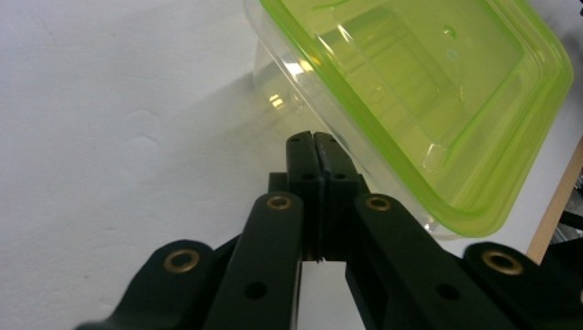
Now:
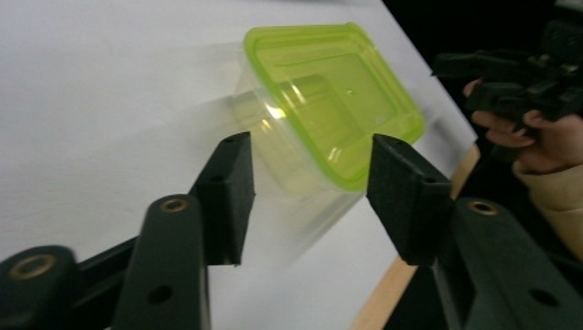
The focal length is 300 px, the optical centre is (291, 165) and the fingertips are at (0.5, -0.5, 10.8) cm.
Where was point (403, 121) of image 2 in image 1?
[530, 69]
